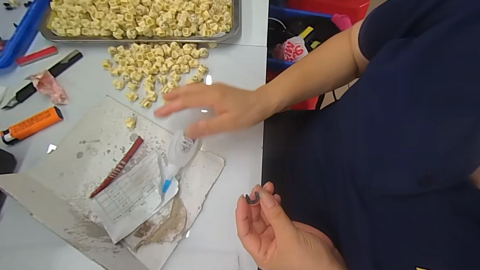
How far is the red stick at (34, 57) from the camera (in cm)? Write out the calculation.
Edge pixels: (17, 63), (57, 48)
Actual span parallel to the image plane ≈ 7.5 cm
Span in pixels = sqrt((57 - 17)^2 + (63 - 48)^2) = 43 px
Focal length ≈ 230 px
Distance = focal length * actual span / span in pixels = 230 * 7.5 / 43 = 40.1 cm
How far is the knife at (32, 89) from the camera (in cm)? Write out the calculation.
Edge pixels: (2, 109), (80, 52)
Actual span parallel to the image plane ≈ 16.1 cm
Span in pixels = sqrt((80 - 2)^2 + (109 - 52)^2) = 97 px
Distance = focal length * actual span / span in pixels = 230 * 16.1 / 97 = 38.2 cm
